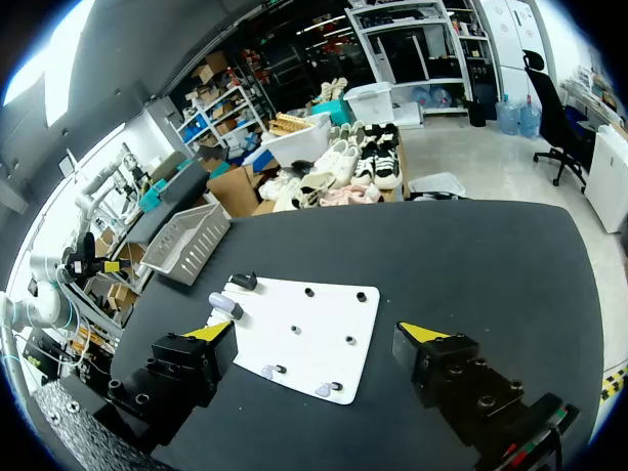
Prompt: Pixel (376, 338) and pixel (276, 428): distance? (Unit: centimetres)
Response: 18.0

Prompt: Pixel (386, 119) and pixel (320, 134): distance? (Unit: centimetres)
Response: 45.6

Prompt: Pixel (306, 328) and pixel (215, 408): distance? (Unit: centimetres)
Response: 21.0

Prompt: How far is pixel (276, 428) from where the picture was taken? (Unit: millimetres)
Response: 191

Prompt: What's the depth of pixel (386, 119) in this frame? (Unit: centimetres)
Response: 117.7

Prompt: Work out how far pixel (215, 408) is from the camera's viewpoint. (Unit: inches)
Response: 9.2

